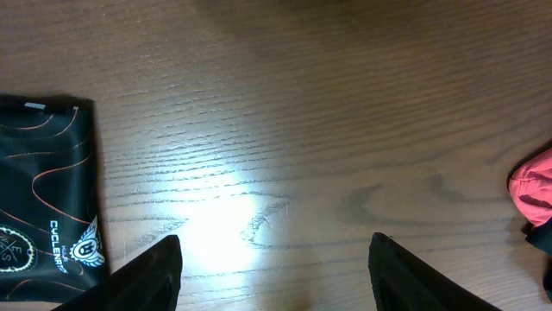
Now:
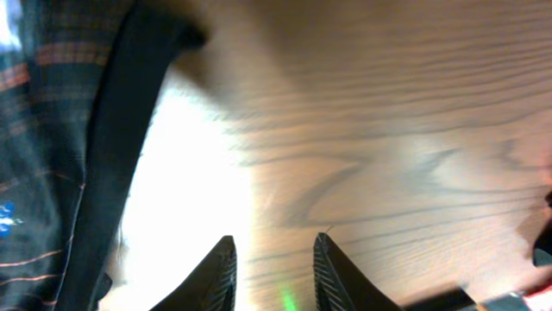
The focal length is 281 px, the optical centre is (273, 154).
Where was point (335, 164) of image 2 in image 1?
[264, 201]
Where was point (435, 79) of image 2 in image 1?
[330, 134]
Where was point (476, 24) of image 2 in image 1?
[349, 93]
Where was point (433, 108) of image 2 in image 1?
[338, 155]
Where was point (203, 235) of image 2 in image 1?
hidden
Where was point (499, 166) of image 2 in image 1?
[438, 199]
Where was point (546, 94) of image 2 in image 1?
[454, 135]
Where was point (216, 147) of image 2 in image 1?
[174, 190]
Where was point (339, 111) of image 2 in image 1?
[255, 162]
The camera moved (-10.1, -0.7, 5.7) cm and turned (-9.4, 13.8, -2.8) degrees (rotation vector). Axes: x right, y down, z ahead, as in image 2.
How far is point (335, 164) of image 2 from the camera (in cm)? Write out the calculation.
In image 1: (264, 201)
Lens distortion: small
Corrected for the turn = (264, 201) rotated by (9.4, -13.8, 2.8) degrees = (194, 153)
Disparity in x = 194 - 335 = -141 px
Pixels from centre = 194 - 273 = -79 px
Depth = (focal length × move right - pixels from centre × move ahead) / disparity = (281 × (-10.1) - (-79) × 5.7) / (-141) = (-2838.1 - (-450.3)) / (-141) = -2387.8 / (-141) = 16.9 cm
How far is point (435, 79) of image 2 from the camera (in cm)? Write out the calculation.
In image 1: (330, 134)
Lens distortion: small
Corrected for the turn = (330, 134) rotated by (9.4, -13.8, 2.8) degrees = (264, 89)
Disparity in x = 264 - 435 = -171 px
Pixels from centre = 264 - 273 = -9 px
Depth = (focal length × move right - pixels from centre × move ahead) / disparity = (281 × (-10.1) - (-9) × 5.7) / (-171) = (-2838.1 - (-51.3)) / (-171) = -2786.8 / (-171) = 16.3 cm
